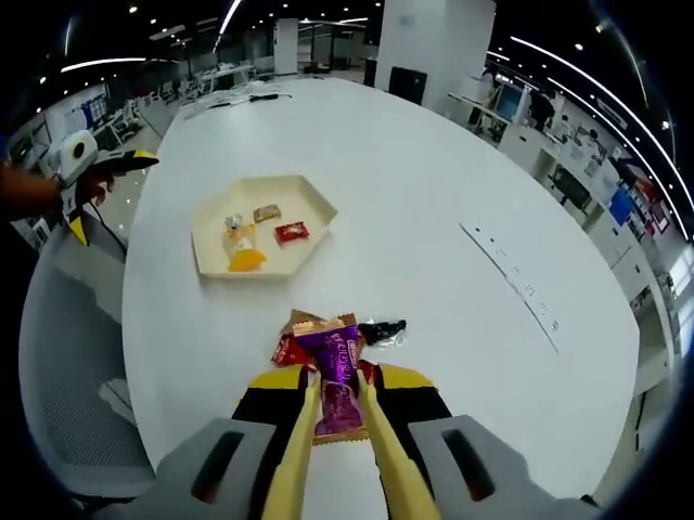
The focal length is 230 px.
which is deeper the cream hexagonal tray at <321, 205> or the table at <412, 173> The table is further away.
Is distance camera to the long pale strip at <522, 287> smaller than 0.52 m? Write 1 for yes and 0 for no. 1
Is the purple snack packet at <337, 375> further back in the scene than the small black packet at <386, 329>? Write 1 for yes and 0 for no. 0
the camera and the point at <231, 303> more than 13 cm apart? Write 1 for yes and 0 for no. 1
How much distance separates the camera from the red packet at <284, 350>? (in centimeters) Close to 21.7 cm.
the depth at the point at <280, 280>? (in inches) 10.9 in.
